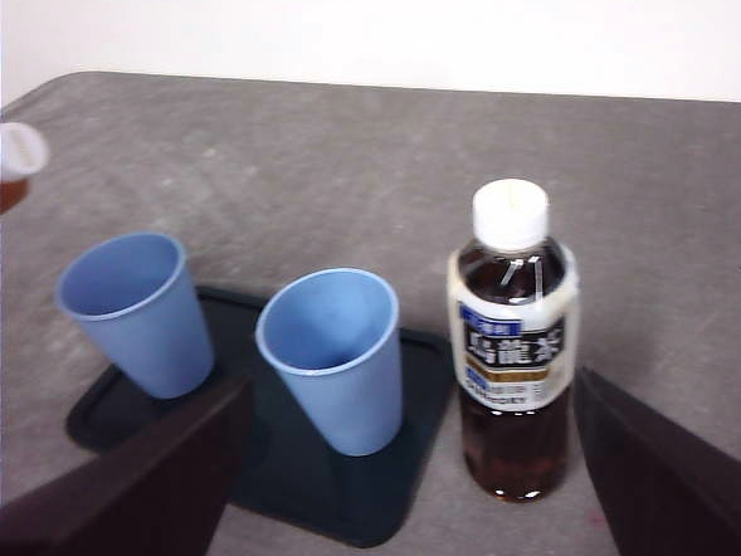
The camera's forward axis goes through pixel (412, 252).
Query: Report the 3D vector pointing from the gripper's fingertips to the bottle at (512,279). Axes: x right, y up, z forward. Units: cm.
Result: (3.8, 1.9, 10.0)
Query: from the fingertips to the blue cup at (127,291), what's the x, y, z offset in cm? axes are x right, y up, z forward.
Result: (-19.3, 0.3, 26.2)
